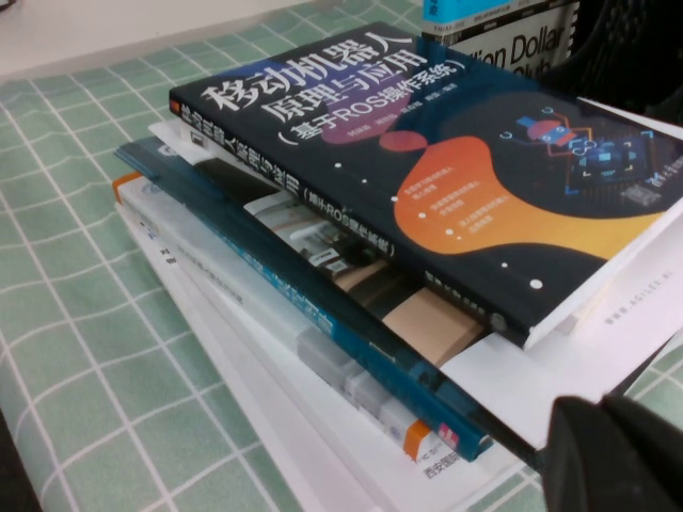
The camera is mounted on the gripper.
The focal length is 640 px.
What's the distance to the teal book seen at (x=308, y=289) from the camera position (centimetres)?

Roughly 30.0 centimetres from the viewpoint.

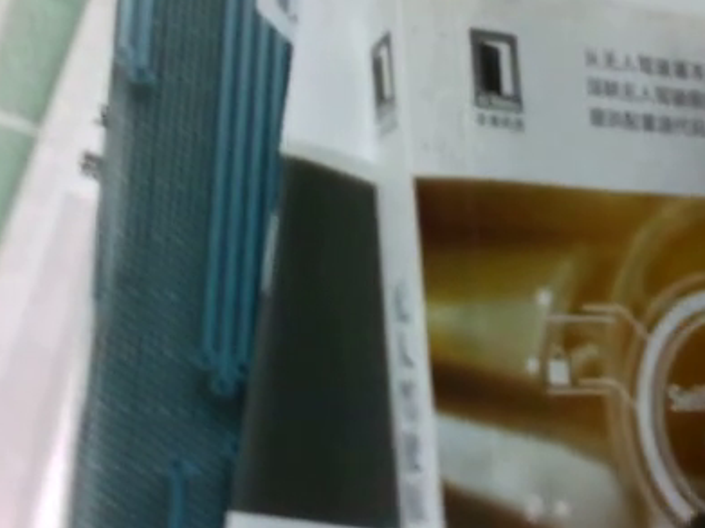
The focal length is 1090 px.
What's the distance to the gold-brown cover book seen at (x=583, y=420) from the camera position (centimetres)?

Roughly 15.2 centimetres from the viewpoint.

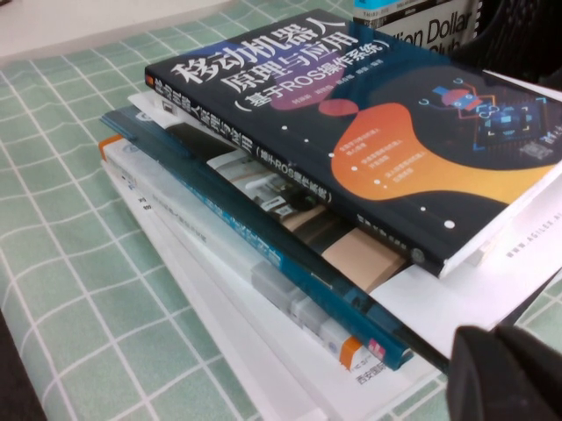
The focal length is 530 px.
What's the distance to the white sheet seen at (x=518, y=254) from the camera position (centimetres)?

Roughly 28.1 centimetres from the viewpoint.

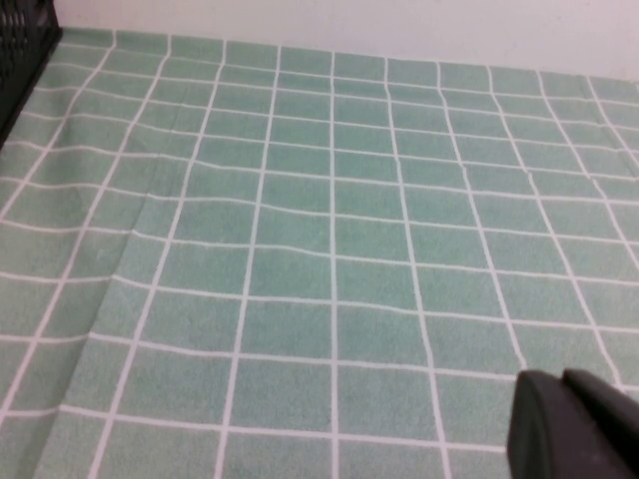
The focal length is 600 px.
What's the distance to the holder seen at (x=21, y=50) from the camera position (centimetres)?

Roughly 46.1 centimetres from the viewpoint.

